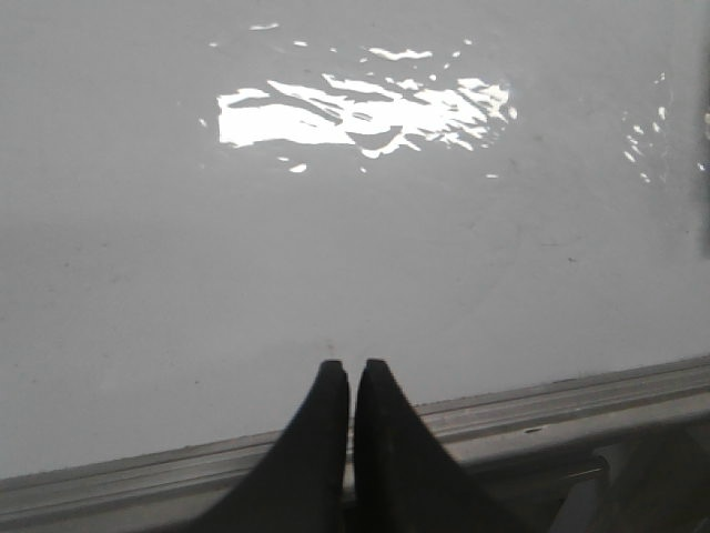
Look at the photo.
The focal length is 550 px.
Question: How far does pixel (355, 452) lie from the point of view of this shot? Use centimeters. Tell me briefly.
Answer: Roughly 10.4cm from the viewpoint.

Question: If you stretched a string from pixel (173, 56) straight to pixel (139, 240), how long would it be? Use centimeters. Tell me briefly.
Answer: Somewhere around 6.1cm.

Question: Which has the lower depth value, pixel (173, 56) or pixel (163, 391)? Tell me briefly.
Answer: Going with pixel (163, 391).

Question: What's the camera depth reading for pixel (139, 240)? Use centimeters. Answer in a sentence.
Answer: It's 16.4cm away.

